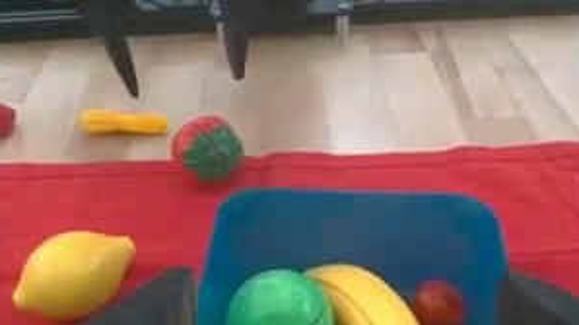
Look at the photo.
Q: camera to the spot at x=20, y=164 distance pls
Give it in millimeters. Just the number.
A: 427
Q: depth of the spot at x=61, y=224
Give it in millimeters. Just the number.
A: 378
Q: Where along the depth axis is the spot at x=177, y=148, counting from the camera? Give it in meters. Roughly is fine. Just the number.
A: 0.39
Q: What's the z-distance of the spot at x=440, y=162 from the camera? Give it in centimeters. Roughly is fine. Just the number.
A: 42
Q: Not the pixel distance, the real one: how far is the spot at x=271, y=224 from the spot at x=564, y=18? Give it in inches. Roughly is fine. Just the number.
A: 16
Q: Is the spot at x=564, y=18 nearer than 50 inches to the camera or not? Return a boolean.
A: True
